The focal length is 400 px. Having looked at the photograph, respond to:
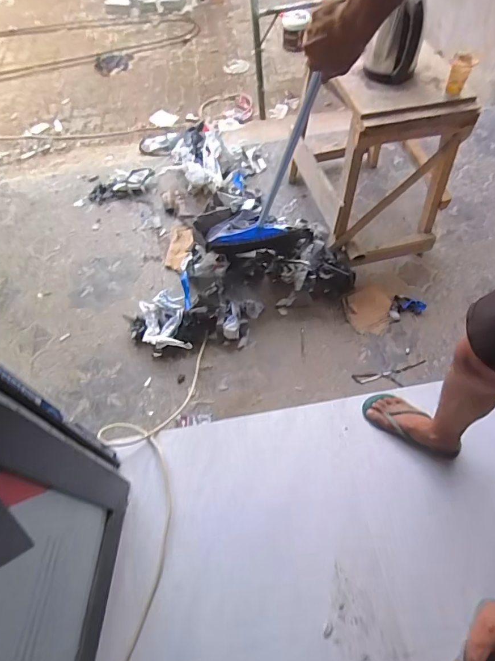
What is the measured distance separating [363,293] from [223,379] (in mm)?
598

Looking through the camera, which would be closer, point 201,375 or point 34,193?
point 201,375

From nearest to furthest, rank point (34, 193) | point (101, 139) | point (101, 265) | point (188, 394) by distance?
point (188, 394), point (101, 265), point (34, 193), point (101, 139)

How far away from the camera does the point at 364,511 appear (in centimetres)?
101.7

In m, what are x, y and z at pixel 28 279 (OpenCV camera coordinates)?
(-0.888, -0.208, 1.629)

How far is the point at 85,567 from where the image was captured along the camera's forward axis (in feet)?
3.011

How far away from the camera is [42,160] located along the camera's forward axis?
7.094ft

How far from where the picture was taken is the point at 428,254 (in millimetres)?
1550

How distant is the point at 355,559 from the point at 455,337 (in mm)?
812

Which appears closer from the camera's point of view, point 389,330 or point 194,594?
point 194,594

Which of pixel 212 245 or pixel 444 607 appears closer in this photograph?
pixel 444 607

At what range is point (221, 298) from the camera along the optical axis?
1462 mm

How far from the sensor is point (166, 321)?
1.391 metres

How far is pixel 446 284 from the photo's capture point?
58.52 inches

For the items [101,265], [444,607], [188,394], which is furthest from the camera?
[101,265]

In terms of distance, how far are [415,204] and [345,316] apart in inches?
24.97

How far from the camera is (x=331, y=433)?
1.101 m

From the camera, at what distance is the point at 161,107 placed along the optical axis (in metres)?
2.374

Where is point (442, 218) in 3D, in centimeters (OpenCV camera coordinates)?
(81.3, -46.4, 166.6)

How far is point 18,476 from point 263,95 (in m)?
2.417

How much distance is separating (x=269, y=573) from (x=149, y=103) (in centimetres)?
246.6

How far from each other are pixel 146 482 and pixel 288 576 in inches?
16.70

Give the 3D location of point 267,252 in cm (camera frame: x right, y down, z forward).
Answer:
(7.3, -27.5, 142.6)
